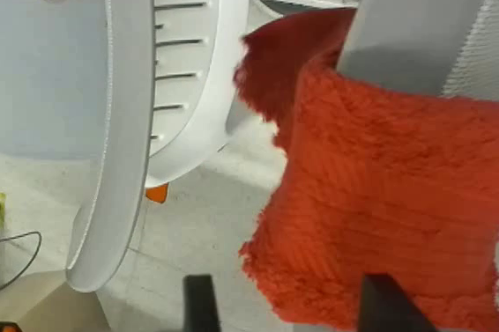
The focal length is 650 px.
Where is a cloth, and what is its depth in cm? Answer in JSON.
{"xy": [414, 172], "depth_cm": 24.4}
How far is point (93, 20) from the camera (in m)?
0.82
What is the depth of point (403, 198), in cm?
25.0
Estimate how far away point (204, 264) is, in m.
1.45
